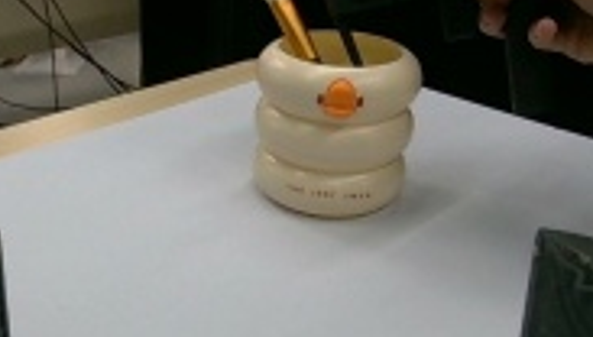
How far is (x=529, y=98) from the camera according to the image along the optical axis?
0.45 metres

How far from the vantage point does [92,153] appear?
524 millimetres

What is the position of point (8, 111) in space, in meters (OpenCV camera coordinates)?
(-0.775, -0.154, 1.827)

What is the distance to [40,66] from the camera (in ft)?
5.99

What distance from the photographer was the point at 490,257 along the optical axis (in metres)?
0.43

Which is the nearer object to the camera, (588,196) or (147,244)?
(147,244)

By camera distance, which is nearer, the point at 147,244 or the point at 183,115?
the point at 147,244

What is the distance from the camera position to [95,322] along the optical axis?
0.34 metres

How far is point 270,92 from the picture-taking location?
1.422 feet

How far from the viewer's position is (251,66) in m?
0.77

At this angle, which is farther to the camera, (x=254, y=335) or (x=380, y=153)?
(x=380, y=153)

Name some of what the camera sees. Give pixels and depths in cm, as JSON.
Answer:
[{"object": "cream ringed holder", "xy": [338, 131], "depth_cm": 42.3}]

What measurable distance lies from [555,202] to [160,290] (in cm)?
28.3

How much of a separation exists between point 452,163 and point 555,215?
9.0 centimetres

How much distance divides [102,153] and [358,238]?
210 millimetres

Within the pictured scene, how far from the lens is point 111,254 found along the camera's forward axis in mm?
401

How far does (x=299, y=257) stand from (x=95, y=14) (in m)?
1.36

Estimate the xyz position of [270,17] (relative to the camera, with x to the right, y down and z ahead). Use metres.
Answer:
(-0.056, -0.299, 1.433)
